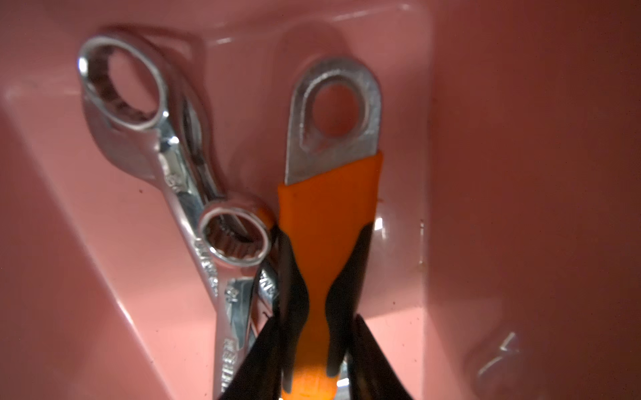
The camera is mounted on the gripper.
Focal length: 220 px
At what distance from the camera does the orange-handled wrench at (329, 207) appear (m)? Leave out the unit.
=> 0.062
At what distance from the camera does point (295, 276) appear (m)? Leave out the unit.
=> 0.068
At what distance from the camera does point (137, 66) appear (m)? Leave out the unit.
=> 0.063
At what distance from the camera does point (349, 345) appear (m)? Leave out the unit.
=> 0.085
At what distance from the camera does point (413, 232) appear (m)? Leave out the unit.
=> 0.084
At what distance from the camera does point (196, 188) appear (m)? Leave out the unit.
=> 0.071
